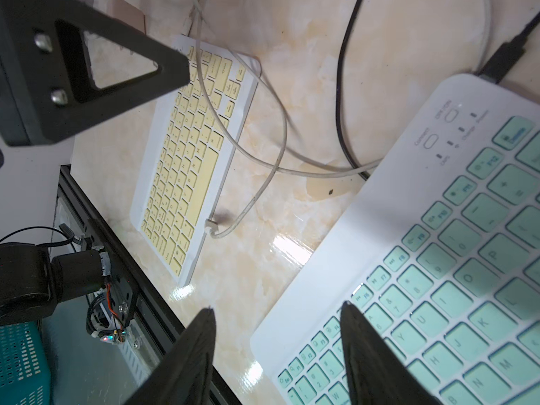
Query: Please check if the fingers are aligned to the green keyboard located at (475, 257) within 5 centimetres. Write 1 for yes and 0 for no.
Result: 0
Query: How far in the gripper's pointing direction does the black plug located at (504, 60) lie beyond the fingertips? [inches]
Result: That'd be 2.8 inches.
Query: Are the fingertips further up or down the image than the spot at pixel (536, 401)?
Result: In the image, the fingertips appear further up.
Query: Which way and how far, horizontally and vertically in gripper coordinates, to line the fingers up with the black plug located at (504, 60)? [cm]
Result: Go 11.5 centimetres right and 8.8 centimetres up.
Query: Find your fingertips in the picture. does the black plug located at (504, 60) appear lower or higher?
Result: The black plug located at (504, 60) is higher in the picture.
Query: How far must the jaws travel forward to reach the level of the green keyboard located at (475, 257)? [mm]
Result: Roughly 36 millimetres ahead of the tips.
